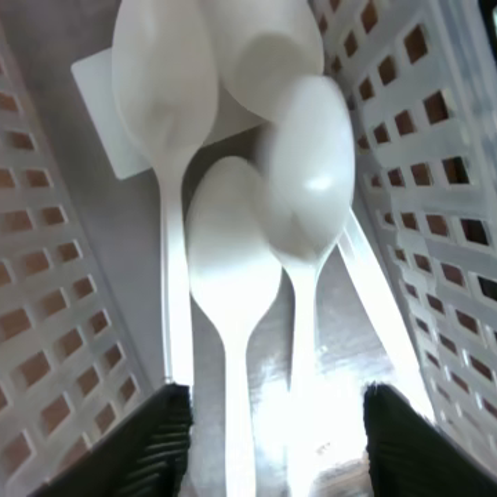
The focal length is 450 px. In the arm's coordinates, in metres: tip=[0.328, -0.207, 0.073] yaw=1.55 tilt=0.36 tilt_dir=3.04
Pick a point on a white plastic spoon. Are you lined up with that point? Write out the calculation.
White plastic spoon: pixel (163, 57)
Where the gripper would land: (263, 317)
Error right in the image ≈ -0.034 m
Error up in the image ≈ 0.091 m
Image right, in the arm's axes = (cos(yaw), sin(yaw)) = (cos(1.55), sin(1.55)) = (0.021, 1.000)
Image up, in the arm's axes = (-sin(yaw), cos(yaw)) = (-1.000, 0.021)
Move = error right × image right + error up × image up = -0.034 × (0.021, 1.000) + 0.091 × (-1.000, 0.021) = (-0.092, -0.032) m
Target = tip + move = (0.328, -0.207) + (-0.092, -0.032) = (0.236, -0.239) m
Length of the move = √((-0.092)² + (-0.032)²) = 0.097 m
Lined up (within 0.02 m)? 0.097 ≥ 0.02, so no
